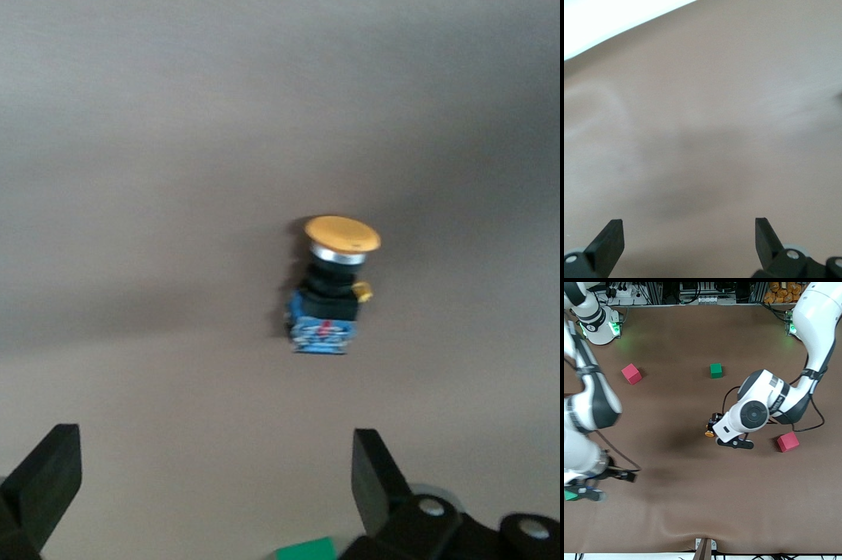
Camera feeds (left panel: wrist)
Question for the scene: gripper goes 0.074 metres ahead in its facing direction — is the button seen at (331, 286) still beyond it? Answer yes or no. Yes
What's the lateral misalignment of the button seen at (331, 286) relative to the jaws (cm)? 5.7 centimetres to the right
